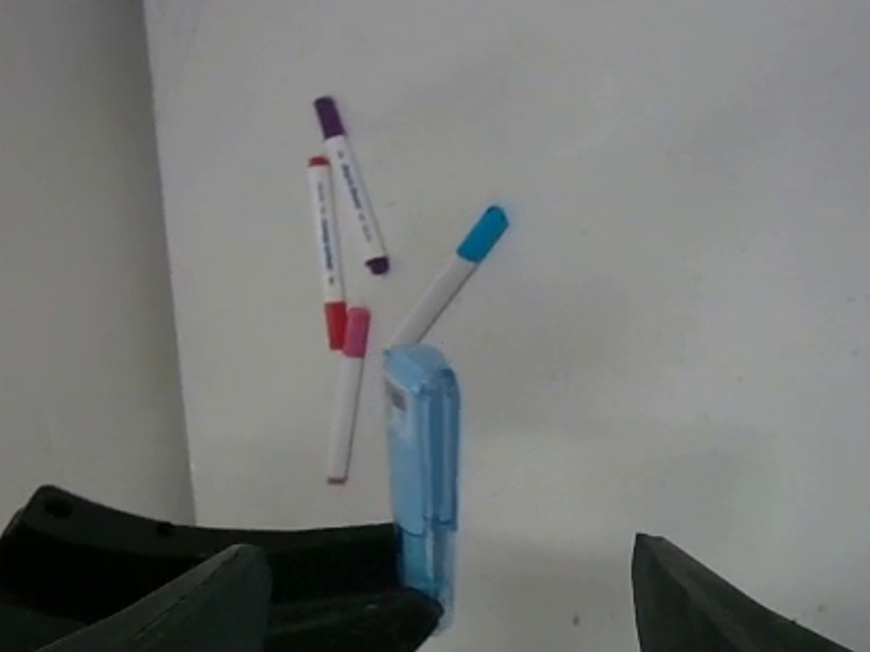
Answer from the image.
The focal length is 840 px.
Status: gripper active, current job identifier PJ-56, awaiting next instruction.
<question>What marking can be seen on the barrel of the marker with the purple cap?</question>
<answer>The white barrel bears a line of small, dark printed lettering running along its length.</answer>
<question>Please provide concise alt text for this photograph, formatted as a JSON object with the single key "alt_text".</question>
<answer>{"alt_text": "Capped markers and a translucent blue object on a pale surface, with dark gripper fingers at the bottom edge."}</answer>
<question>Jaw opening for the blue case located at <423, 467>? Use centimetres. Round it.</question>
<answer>2 cm.</answer>
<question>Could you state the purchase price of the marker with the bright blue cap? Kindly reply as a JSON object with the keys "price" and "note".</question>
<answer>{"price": null, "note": "The price cannot be determined from the photograph."}</answer>
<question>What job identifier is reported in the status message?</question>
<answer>PJ-56</answer>
